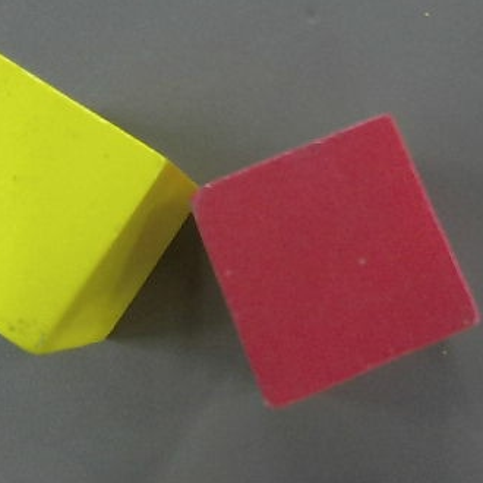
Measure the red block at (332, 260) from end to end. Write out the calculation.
Real span ~ 4.9 cm
Edge pixels: (288, 152), (376, 366)
Span in the image = sqrt((376 - 288)**2 + (366 - 152)**2) = 231 px
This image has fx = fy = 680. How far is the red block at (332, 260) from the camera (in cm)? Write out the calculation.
Depth = focal length * real span / span in the image = 680 * 4.9 / 231 = 14.4 cm
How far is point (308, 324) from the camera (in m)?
0.143
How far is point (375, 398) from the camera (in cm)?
19.0
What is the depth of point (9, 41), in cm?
20.8
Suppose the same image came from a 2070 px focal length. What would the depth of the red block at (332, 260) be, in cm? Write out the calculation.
Depth = focal length * real span / span in the image = 2070 * 4.9 / 231 = 43.9 cm
